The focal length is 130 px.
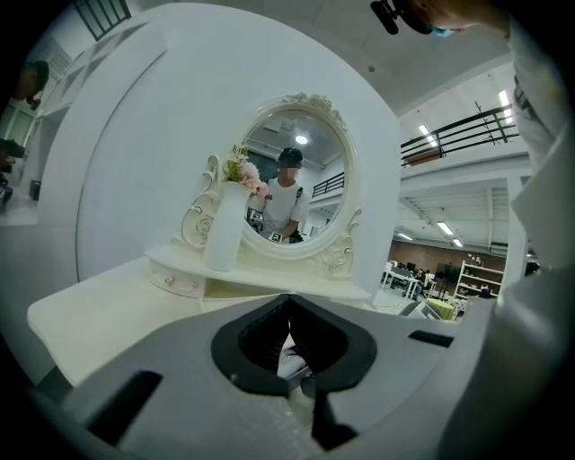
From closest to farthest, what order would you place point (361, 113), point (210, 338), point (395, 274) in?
point (210, 338)
point (361, 113)
point (395, 274)

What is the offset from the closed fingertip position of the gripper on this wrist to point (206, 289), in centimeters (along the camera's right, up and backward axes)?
(-22.4, -11.1, -20.1)

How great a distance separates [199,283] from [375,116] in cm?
113.0

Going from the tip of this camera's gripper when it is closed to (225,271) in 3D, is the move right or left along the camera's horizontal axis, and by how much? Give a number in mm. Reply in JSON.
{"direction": "left", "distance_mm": 174}

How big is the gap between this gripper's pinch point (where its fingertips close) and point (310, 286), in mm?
344

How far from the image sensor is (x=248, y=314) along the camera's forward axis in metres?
0.073

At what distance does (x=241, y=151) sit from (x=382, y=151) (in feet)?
2.428

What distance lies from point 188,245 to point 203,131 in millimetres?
394

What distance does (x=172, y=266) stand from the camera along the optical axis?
0.266 metres

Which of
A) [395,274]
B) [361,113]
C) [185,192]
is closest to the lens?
[185,192]

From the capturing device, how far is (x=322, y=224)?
537mm

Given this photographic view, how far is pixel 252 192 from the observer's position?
1.251ft

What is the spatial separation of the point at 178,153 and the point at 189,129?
0.311 feet

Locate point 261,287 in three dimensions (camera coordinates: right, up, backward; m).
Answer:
(-0.069, -0.162, -0.344)

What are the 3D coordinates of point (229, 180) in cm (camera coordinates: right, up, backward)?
(-15.4, 12.8, -33.4)

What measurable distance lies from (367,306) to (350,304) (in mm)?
222

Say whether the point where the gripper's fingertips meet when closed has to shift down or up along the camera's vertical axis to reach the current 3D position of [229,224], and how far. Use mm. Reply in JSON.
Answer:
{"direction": "up", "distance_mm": 64}

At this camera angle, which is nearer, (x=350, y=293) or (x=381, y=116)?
(x=350, y=293)

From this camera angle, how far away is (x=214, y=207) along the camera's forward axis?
0.396 m

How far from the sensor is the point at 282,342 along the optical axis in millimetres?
91

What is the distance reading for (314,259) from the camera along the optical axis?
49.6 cm

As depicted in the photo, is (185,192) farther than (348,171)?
No

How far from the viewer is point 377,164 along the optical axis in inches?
23.02

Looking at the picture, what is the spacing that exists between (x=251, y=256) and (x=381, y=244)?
645 mm

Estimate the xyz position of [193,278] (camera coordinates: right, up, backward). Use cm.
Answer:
(-23.7, -12.9, -29.1)

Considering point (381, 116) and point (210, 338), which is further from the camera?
point (381, 116)

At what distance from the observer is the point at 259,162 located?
47.3 centimetres
